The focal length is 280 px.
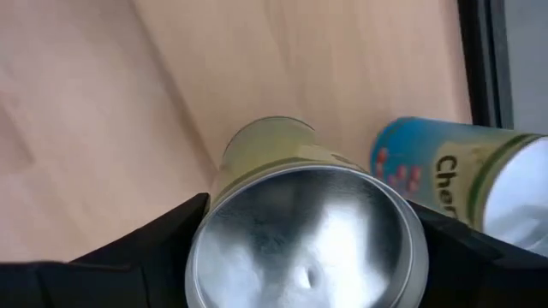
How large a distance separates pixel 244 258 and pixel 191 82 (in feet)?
0.442

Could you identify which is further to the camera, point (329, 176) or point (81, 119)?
point (81, 119)

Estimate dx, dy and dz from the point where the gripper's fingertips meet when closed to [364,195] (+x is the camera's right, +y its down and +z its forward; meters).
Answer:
(0.020, -0.005, -0.017)

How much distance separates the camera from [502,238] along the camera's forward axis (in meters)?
0.154

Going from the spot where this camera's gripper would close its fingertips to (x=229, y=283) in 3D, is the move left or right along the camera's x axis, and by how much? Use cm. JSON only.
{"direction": "left", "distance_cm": 2.5}

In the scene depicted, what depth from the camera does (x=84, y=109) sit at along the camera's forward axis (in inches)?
8.46

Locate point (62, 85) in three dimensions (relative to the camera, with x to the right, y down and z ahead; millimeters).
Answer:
(-158, -53, 208)

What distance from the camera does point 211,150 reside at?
0.658ft

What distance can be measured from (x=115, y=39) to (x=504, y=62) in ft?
1.147

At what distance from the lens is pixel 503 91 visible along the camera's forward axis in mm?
274

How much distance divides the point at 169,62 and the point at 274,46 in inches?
2.80

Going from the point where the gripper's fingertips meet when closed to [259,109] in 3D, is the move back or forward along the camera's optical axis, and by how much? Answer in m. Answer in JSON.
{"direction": "forward", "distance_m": 0.091}

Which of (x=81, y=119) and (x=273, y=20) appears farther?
(x=81, y=119)

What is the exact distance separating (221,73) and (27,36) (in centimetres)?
14.3

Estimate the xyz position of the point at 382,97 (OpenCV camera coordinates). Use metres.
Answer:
(0.089, -0.048, 0.224)

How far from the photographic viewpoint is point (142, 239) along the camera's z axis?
6.7 centimetres

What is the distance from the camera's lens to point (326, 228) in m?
0.093

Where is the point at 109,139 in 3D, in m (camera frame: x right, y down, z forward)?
(-0.132, -0.013, 0.224)

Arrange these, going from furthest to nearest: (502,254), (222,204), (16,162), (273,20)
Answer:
(16,162) → (273,20) → (222,204) → (502,254)

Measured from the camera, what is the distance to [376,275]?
9.5cm

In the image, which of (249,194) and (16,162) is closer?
(249,194)

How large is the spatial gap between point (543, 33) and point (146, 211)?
1.361ft

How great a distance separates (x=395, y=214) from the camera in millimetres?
90

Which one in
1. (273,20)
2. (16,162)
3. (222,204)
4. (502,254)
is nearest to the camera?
(502,254)

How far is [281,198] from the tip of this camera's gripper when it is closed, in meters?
0.020

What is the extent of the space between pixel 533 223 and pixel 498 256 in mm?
145

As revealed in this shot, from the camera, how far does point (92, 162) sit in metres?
0.226
